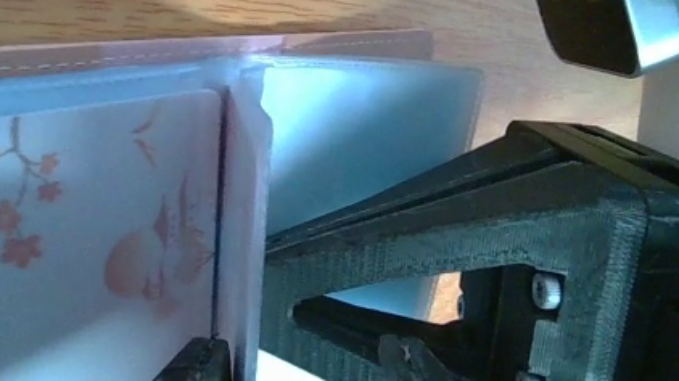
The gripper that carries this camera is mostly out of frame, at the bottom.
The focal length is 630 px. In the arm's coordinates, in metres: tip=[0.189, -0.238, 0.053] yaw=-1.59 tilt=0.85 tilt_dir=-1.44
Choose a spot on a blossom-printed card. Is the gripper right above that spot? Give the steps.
Blossom-printed card: pixel (58, 227)
Going straight down, the gripper lands at: (168, 289)
Offset right in the picture ≈ -0.018 m
Offset up in the picture ≈ 0.019 m
Picture right, in the arm's axes = (cos(yaw), sin(yaw)) = (cos(-1.59), sin(-1.59)) = (-0.019, -1.000)
Picture up, in the arm's axes = (-sin(yaw), cos(yaw)) = (1.000, -0.019)
Move = offset right * picture right + offset up * picture up = -0.018 * (-0.019, -1.000) + 0.019 * (1.000, -0.019) = (0.019, 0.018) m
Target = tip + move = (0.189, -0.238) + (0.019, 0.018) = (0.208, -0.220) m
Length of the move = sqrt(0.019^2 + 0.018^2) = 0.026 m
Lined up (within 0.02 m)? 0.026 >= 0.02, so no
